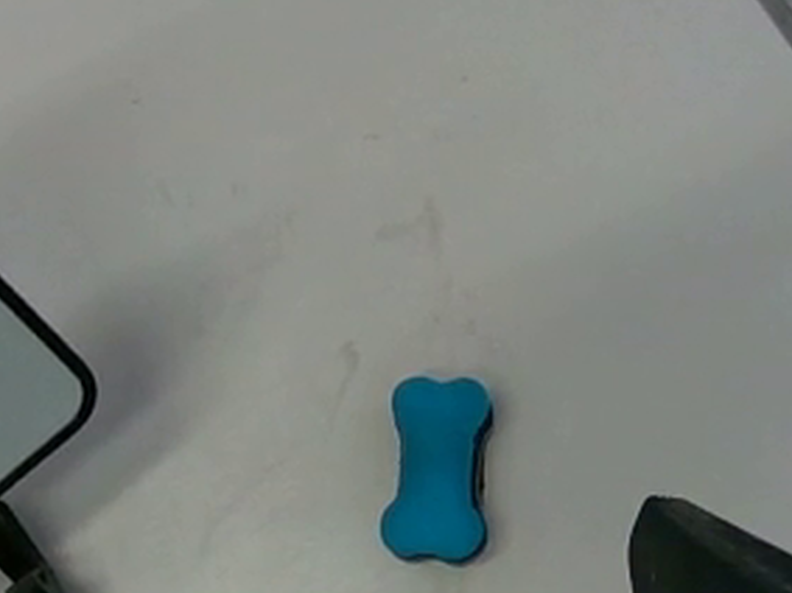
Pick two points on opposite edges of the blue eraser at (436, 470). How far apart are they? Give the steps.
True span ≈ 7.1 cm
Endpoints: (431, 559), (443, 378)
Span in pixels = sqrt((443 - 431)^2 + (559 - 378)^2) = 181 px
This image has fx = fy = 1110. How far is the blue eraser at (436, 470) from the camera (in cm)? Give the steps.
Depth = focal length * true span / span in pixels = 1110 * 7.1 / 181 = 43.5 cm
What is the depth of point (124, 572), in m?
0.461
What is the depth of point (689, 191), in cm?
46.1
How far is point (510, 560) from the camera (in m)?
0.428
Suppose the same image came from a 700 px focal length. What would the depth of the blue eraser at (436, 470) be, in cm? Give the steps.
Depth = focal length * true span / span in pixels = 700 * 7.1 / 181 = 27.5 cm
